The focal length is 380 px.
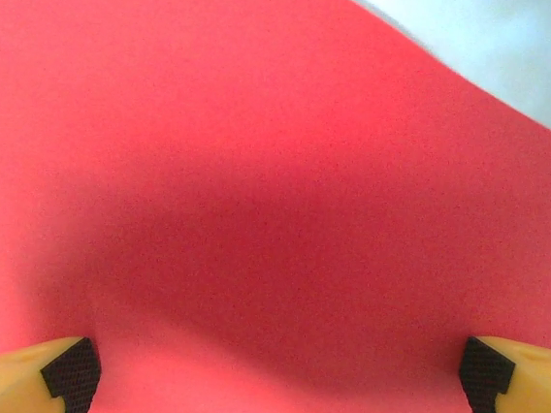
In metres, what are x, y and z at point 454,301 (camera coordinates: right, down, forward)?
(0.042, 0.022, 0.088)

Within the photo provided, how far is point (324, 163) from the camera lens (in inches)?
3.16

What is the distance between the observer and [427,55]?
7.5cm

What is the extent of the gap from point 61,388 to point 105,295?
2.1 cm

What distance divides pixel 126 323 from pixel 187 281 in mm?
19

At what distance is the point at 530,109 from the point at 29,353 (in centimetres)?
11.7

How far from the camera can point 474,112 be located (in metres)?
0.077

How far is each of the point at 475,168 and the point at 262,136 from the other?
0.149 ft

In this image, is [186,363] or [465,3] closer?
[465,3]

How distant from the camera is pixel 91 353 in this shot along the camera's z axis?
9.2cm

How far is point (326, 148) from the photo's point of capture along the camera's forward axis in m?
0.080

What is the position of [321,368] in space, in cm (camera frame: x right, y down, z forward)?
(1.1, 4.0, 9.4)

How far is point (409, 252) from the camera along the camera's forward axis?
8.5 cm

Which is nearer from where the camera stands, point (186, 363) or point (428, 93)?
point (428, 93)

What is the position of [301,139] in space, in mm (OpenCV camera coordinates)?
(5, -14, 79)

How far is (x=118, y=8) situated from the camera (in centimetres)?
7.4

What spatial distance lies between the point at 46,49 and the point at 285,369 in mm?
88

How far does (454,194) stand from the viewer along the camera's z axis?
8.2 cm

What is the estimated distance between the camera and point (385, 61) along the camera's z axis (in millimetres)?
75
